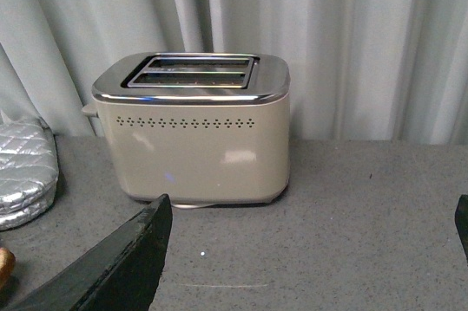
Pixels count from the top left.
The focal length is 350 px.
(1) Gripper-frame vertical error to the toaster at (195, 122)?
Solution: down by 13.5 centimeters
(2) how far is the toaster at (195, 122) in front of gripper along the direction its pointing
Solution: 28.6 centimeters
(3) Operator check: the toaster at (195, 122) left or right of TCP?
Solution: left
